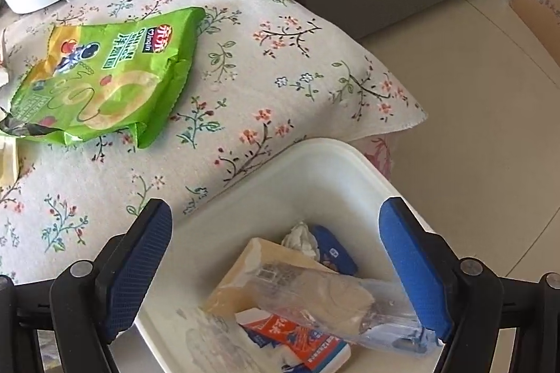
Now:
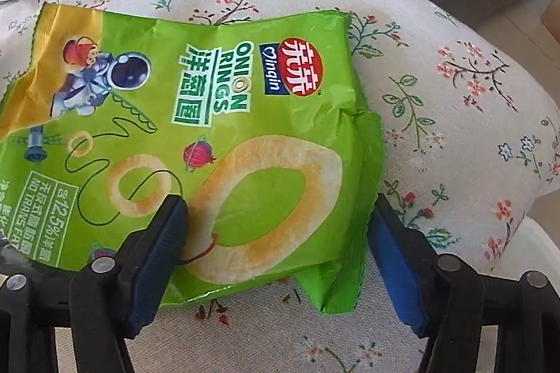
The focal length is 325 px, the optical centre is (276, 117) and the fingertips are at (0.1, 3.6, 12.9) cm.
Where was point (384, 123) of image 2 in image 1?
[203, 67]
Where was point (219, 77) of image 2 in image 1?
[126, 46]
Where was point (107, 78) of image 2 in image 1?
[79, 55]
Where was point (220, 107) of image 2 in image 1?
[121, 59]
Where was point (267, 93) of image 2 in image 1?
[143, 52]
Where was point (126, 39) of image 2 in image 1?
[91, 36]
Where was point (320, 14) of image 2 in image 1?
[184, 10]
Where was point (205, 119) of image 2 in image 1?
[114, 65]
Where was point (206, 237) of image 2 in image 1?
[96, 111]
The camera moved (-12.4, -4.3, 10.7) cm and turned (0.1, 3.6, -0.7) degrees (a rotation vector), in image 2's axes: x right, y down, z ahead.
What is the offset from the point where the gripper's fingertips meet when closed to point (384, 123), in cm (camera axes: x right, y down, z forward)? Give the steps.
In image 1: (203, 67)
Lens distortion: small
With the camera's turn undone = (203, 67) rotated by (-0.1, -3.6, 0.7) degrees = (182, 66)
Parallax in x = 182 - 384 = -202 px
Pixels from centre = 182 - 276 = -94 px
Depth = (focal length * move right - pixels from centre * move ahead) / parallax = (325 * (-12.4) - (-94) * 10.7) / (-202) = (-4030 - (-1005.8)) / (-202) = -3024.2 / (-202) = 15.0 cm
Right of the camera ≈ 5.2 cm
Down from the camera ≈ 0.3 cm
Offset = (right, down, depth) - fingertips = (5.2, 0.3, 15.0) - (0.1, 3.6, 12.9) = (5.1, -3.3, 2.1) cm
Between the fingers? no
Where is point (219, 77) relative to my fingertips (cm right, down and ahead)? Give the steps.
In image 1: (126, 46)
Lens distortion: too large to triangulate
Estimated depth ≈ 14.8 cm
Right of the camera = (x - centre x) * depth / focal length = (219 - 276) * 14.8 / 325 = -2.6 cm
Down from the camera = (y - centre y) * depth / focal length = (77 - 117) * 14.8 / 325 = -1.8 cm
Offset = (right, down, depth) - fingertips = (-2.6, -1.8, 14.8) - (0.1, 3.6, 12.9) = (-2.7, -5.4, 1.9) cm
Between the fingers? no
